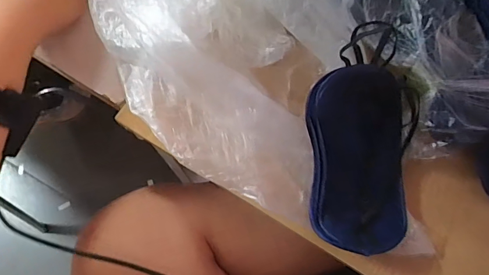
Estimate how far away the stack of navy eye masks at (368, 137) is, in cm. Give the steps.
Endpoints: (365, 22), (364, 255)
Real size ≈ 21.7 cm
Apparent size = sqrt((365 - 364)^2 + (255 - 22)^2) = 233 px
Focal length ≈ 400 px
Depth = focal length * real size / apparent size = 400 * 21.7 / 233 = 37.3 cm
